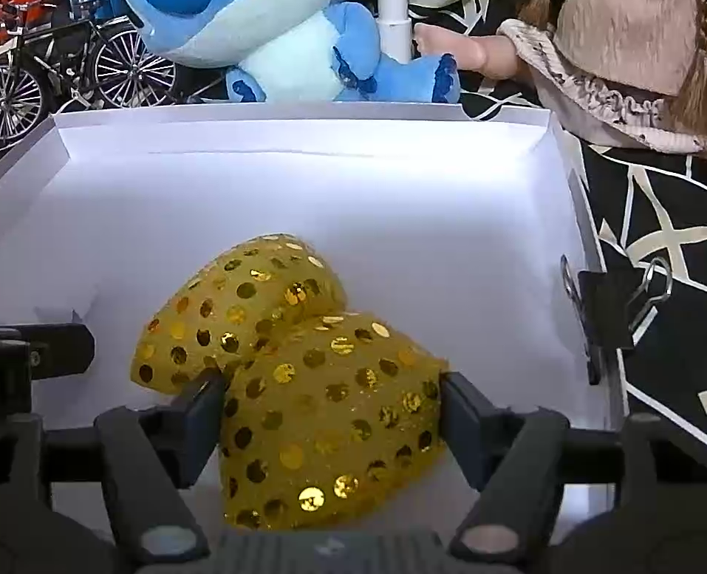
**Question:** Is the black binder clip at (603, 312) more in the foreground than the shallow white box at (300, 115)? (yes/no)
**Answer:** Yes

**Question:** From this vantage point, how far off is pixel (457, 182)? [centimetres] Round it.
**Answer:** 26

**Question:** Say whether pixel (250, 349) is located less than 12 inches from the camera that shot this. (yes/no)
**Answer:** Yes

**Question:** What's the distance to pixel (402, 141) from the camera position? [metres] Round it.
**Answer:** 0.27

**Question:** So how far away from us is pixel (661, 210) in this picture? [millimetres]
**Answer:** 249

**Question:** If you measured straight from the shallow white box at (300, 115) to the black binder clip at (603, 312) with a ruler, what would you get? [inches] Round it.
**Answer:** 7

